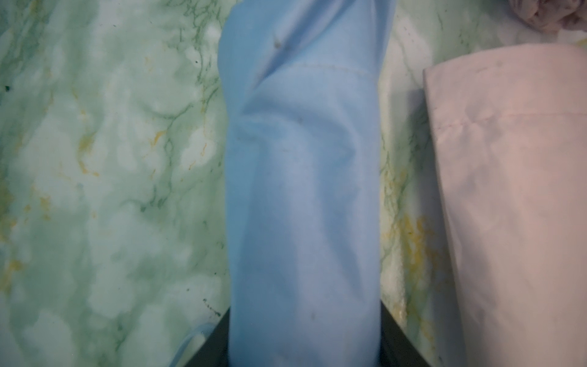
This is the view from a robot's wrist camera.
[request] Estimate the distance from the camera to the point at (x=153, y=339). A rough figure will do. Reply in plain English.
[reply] Seen from the camera, the point at (x=153, y=339) lies at a depth of 4 in.
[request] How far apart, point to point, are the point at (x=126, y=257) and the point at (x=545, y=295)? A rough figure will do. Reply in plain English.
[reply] The distance of the point at (x=126, y=257) from the point at (x=545, y=295) is about 7 in.
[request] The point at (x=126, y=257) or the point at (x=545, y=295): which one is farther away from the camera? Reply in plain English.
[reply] Of the point at (x=126, y=257) and the point at (x=545, y=295), the one with the larger depth is the point at (x=126, y=257).
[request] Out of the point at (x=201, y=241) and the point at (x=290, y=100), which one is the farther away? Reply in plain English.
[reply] Given the point at (x=201, y=241) and the point at (x=290, y=100), the farther one from the lens is the point at (x=201, y=241).
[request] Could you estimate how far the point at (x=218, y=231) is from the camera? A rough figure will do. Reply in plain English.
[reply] The depth of the point at (x=218, y=231) is 4 in.
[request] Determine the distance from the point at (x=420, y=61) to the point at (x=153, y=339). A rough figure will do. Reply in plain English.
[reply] The Euclidean distance from the point at (x=420, y=61) to the point at (x=153, y=339) measures 8 in.
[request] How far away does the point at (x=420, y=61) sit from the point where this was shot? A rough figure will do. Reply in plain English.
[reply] The range from the camera to the point at (x=420, y=61) is 4 in.
